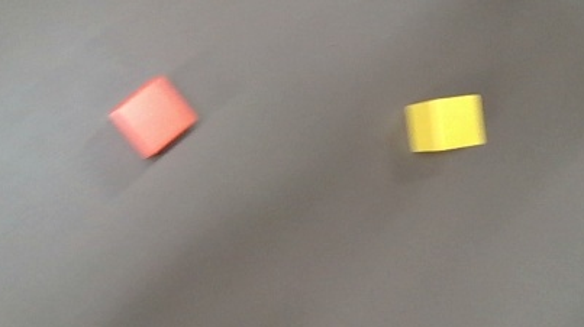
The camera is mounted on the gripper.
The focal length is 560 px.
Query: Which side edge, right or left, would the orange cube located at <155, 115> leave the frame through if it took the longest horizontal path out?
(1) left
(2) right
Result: 2
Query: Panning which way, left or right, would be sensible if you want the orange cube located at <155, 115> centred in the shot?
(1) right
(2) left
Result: 2
